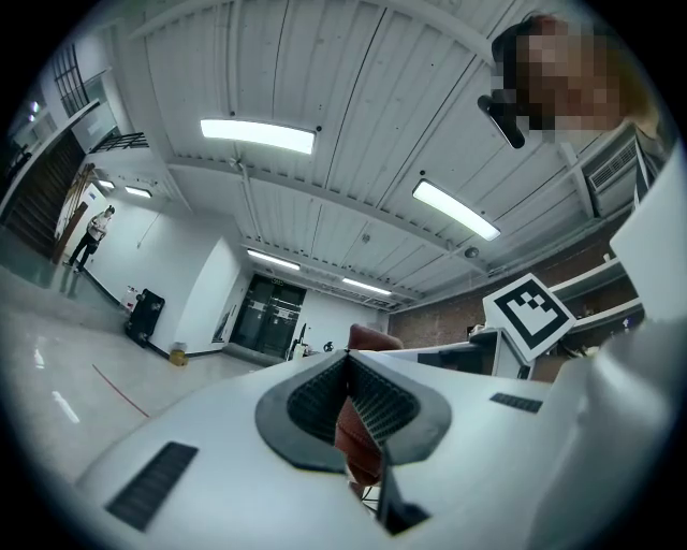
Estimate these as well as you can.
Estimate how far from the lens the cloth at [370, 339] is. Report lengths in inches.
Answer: 7.2 inches
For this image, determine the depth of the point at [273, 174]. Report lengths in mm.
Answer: 1832 millimetres
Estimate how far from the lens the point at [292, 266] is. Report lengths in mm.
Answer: 3238 millimetres
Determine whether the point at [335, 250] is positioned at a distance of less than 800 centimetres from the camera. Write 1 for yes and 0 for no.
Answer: 1
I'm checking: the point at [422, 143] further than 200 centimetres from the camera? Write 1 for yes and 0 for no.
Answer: 0
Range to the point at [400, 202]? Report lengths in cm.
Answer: 195.0 centimetres
